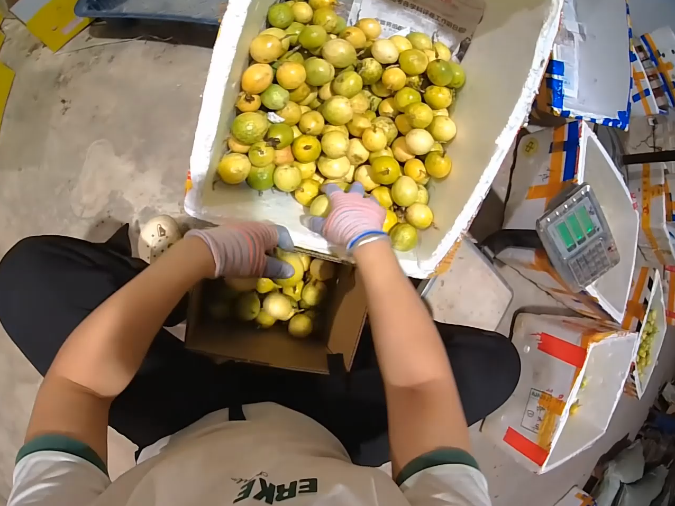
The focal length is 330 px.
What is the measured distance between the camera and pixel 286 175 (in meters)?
0.519

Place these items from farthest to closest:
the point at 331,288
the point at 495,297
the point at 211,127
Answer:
the point at 495,297
the point at 331,288
the point at 211,127

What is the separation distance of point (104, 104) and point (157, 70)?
15.7cm

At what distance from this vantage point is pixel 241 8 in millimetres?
302

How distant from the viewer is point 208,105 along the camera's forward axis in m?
0.371

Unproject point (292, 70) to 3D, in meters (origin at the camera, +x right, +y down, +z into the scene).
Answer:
(-0.059, -0.283, 0.442)

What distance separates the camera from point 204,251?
11.93 inches

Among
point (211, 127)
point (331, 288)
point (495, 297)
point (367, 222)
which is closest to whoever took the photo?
point (211, 127)

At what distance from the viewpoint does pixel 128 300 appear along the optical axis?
26.3cm

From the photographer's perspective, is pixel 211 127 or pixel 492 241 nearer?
pixel 211 127

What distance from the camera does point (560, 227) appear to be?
0.558m

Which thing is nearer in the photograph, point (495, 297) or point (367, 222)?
point (367, 222)

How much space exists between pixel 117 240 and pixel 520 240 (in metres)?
0.920

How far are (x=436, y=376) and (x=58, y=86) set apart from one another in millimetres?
1016

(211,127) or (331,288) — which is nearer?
(211,127)

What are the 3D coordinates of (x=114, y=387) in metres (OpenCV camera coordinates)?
(-0.221, 0.138, 0.250)

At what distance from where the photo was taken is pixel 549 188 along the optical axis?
745 millimetres

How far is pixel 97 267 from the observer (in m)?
0.303

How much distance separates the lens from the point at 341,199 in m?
0.491

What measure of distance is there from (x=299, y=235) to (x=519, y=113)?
1.332 feet

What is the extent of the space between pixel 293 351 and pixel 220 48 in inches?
19.07

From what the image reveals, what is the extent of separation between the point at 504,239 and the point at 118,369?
0.890 metres

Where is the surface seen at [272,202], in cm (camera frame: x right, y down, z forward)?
(-11.0, -8.7, 54.5)
